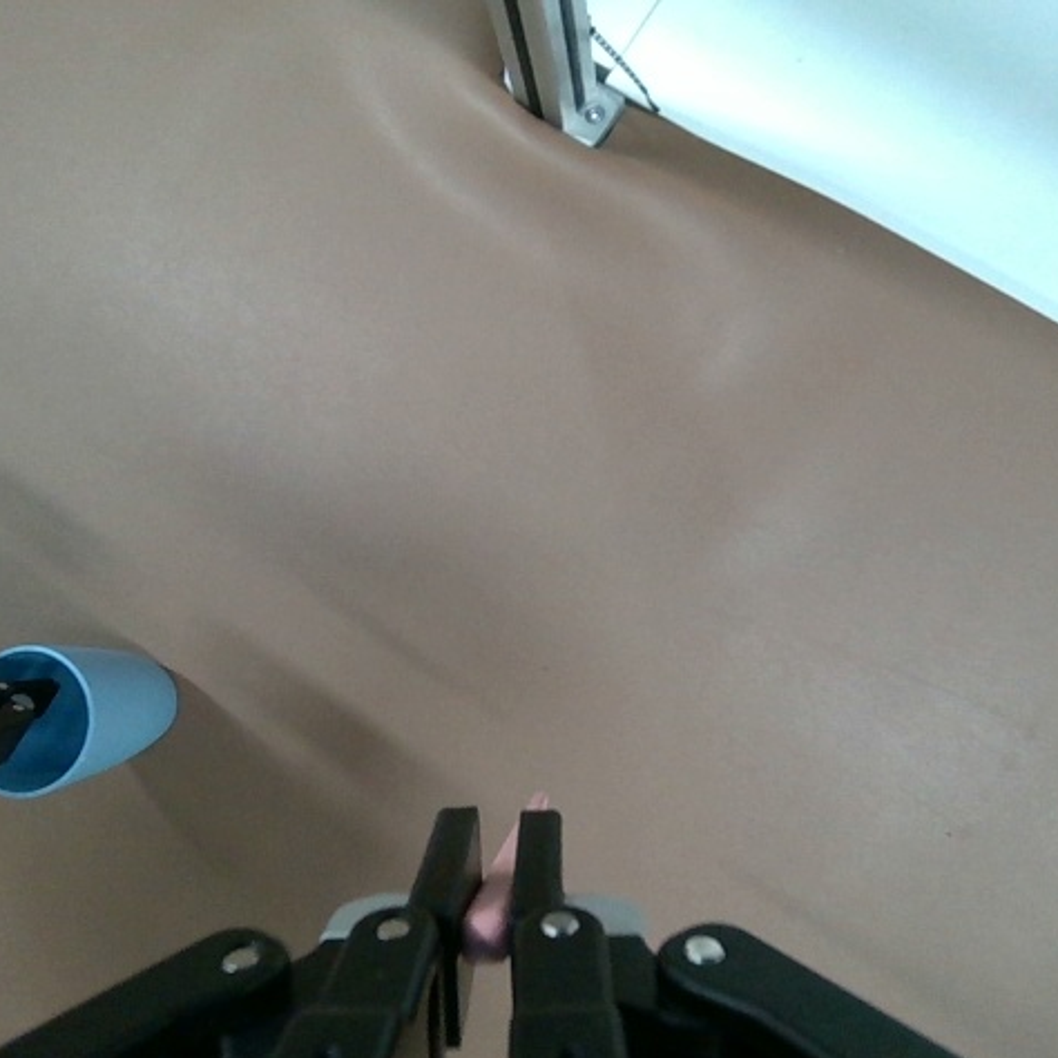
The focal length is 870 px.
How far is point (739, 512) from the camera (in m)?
0.509
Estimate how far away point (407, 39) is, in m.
0.552
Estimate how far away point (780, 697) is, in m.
0.498
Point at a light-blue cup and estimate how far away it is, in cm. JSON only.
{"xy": [117, 701], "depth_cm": 46.5}
